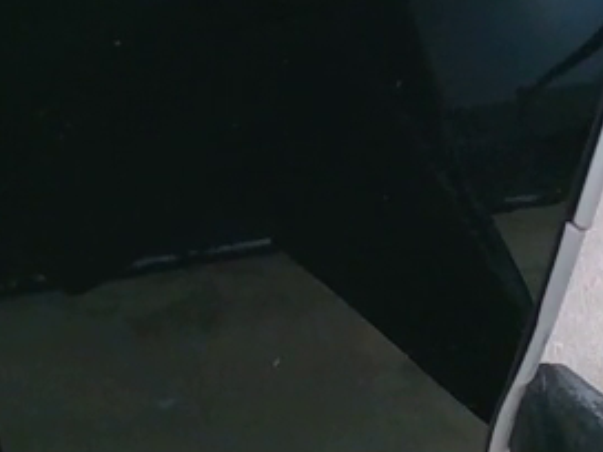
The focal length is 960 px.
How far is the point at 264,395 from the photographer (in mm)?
112

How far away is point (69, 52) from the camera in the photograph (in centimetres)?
7.2

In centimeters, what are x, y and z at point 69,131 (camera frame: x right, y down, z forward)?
(-1.8, -0.8, 7.7)

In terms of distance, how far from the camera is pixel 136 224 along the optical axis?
0.087 metres

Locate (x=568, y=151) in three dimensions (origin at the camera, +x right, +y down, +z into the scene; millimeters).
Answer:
(29, -8, 101)

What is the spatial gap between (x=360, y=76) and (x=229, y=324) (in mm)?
31

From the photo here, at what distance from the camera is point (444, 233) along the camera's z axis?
0.103 meters

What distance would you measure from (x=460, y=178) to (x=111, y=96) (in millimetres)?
39

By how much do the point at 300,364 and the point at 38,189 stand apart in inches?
1.65

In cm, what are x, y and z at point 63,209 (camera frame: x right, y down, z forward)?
(-2.0, -0.1, 8.2)

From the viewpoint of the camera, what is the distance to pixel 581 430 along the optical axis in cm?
11.9

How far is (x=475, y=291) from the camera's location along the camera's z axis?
112 millimetres

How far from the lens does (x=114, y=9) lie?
7.2cm

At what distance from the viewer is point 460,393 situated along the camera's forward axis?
12.6 centimetres

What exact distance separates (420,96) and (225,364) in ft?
0.123

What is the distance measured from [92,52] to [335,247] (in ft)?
0.117

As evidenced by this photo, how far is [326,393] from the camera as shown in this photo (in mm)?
116
